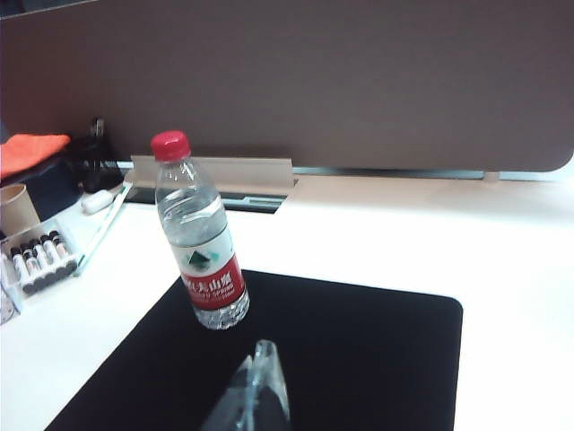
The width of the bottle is 61 mm.
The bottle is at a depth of 398 mm.
